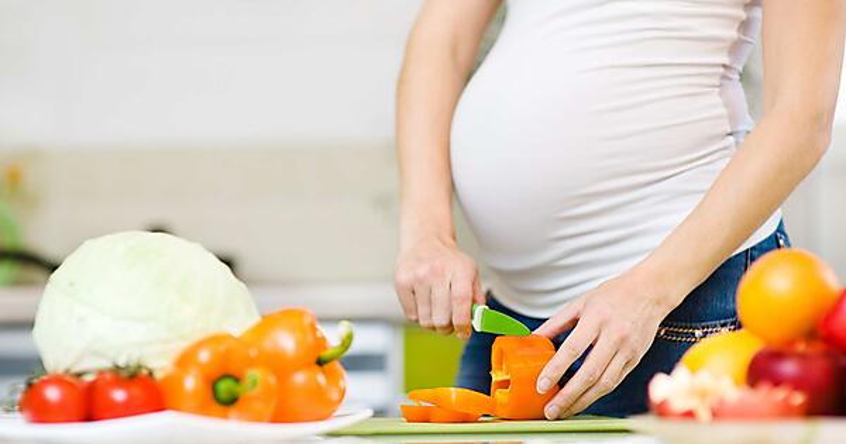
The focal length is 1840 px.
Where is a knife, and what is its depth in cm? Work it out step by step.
Pixel: (497, 322)
Edges: (473, 315), (530, 333)
Size in the image = √((530 - 473)² + (333 - 315)²) = 60 px
True size ≈ 6.4 cm
Distance = focal length · true size / size in the image = 1840 · 6.4 / 60 = 196.3 cm
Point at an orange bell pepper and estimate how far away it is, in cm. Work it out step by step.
Pixel: (220, 381)
Edges: (168, 372), (278, 392)
Size in the image = √((278 - 168)² + (392 - 372)²) = 112 px
True size ≈ 9.6 cm
Distance = focal length · true size / size in the image = 1840 · 9.6 / 112 = 157.7 cm
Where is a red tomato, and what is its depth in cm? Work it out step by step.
Pixel: (123, 395)
Edges: (89, 395), (161, 395)
Size in the image = 161 - 89 = 72 px
True size ≈ 6.2 cm
Distance = focal length · true size / size in the image = 1840 · 6.2 / 72 = 158.4 cm
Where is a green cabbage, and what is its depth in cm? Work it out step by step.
Pixel: (137, 302)
Edges: (35, 322), (241, 282)
Size in the image = √((241 - 35)² + (322 - 282)²) = 210 px
True size ≈ 19.0 cm
Distance = focal length · true size / size in the image = 1840 · 19.0 / 210 = 166.5 cm
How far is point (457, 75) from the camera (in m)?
2.445
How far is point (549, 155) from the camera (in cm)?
223.4
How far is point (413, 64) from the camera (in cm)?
245.6
